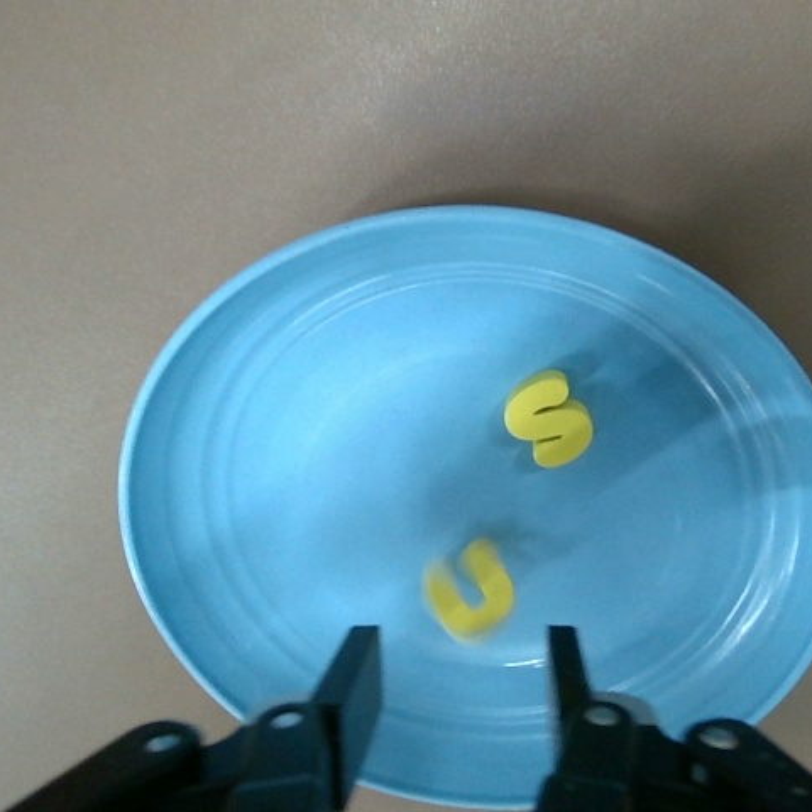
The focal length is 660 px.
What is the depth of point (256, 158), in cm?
16.0
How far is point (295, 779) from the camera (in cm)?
9.2
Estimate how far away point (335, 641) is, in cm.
21.1
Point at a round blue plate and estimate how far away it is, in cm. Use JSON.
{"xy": [261, 440], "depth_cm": 18.2}
